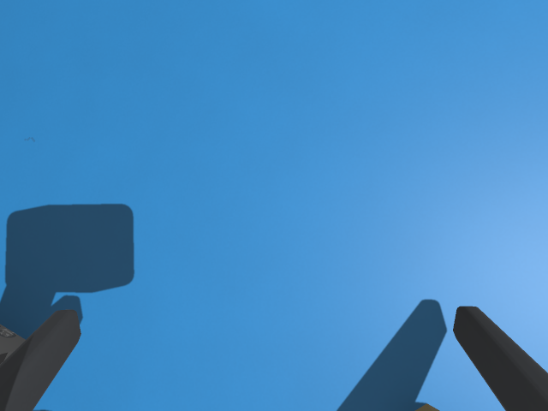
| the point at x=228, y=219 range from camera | 12.7cm |
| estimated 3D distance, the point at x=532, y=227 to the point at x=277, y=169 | 7.5cm |
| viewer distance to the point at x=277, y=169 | 12.7cm |
